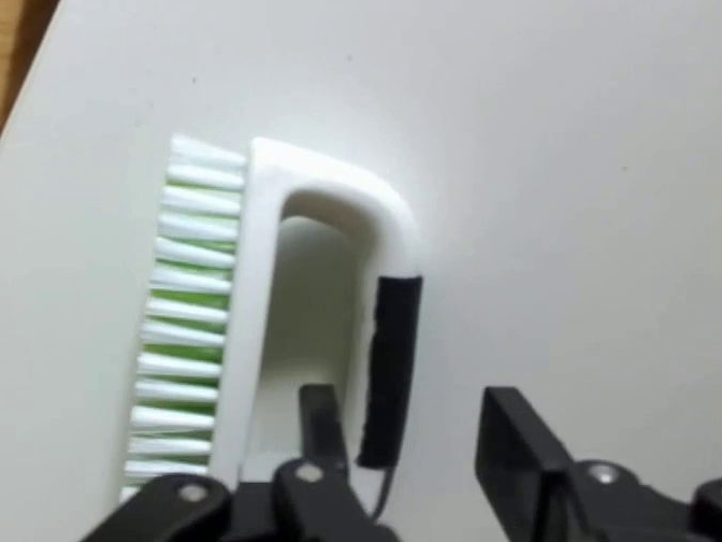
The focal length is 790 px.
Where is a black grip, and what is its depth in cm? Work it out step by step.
Location: (394, 368)
Edge pixels: (379, 469), (401, 278)
Size in the image = sqrt((401 - 379)**2 + (469 - 278)**2) = 192 px
Physical size ~ 4.8 cm
Distance = focal length * physical size / size in the image = 790 * 4.8 / 192 = 19.8 cm
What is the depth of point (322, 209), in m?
0.18
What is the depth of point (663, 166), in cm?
19.0
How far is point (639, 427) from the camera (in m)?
0.20
